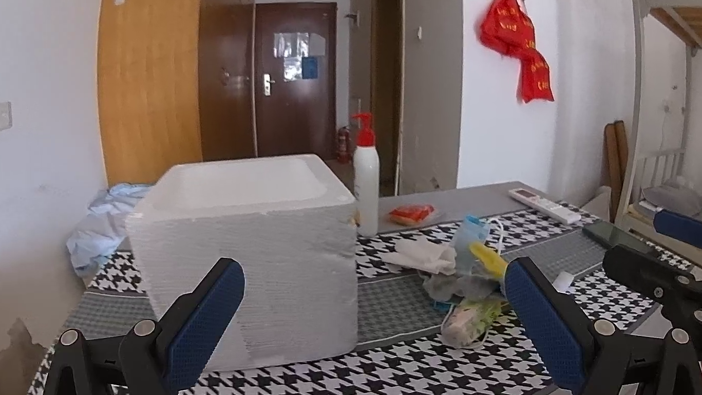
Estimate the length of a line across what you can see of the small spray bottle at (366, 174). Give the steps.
True size ≈ 19.9 cm
Opposite edges: (364, 112), (369, 236)
Size in the image = √((369 - 364)² + (236 - 112)²) = 124 px
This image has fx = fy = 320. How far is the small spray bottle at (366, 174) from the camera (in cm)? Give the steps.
Depth = focal length · true size / size in the image = 320 · 19.9 / 124 = 51.4 cm
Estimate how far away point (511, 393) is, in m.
0.206
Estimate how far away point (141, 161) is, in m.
1.247
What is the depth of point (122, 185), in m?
1.207
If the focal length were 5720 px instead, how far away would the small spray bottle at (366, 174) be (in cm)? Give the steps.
Depth = focal length · true size / size in the image = 5720 · 19.9 / 124 = 918.0 cm
